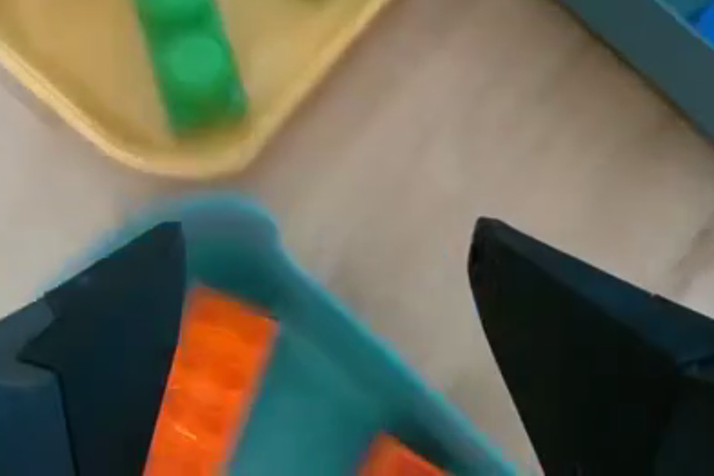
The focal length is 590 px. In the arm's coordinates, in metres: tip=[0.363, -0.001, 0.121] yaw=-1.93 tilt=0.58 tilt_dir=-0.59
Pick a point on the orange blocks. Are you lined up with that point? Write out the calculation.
Orange blocks: pixel (213, 366)
Spot straight below the gripper: (255, 270)
Error right in the picture ≈ -0.017 m
Error up in the picture ≈ -0.032 m
Picture right, in the arm's axes = (cos(yaw), sin(yaw)) = (cos(-1.93), sin(-1.93)) = (-0.352, -0.936)
Picture up, in the arm's axes = (-sin(yaw), cos(yaw)) = (0.936, -0.352)
Move = error right * picture right + error up * picture up = -0.017 * (-0.352, -0.936) + (-0.032) * (0.936, -0.352) = (-0.024, 0.027) m
New position = tip + move = (0.363, -0.001) + (-0.024, 0.027) = (0.339, 0.026) m
Distance to move = sqrt((-0.024)^2 + 0.027^2) = 0.036 m
Lined up (within 0.02 m)? 0.036 >= 0.02, so no
